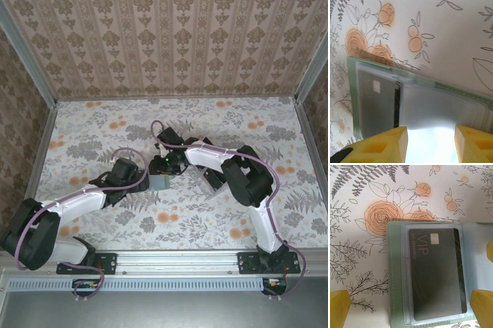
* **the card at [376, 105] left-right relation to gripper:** left
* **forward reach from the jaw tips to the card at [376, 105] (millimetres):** 35
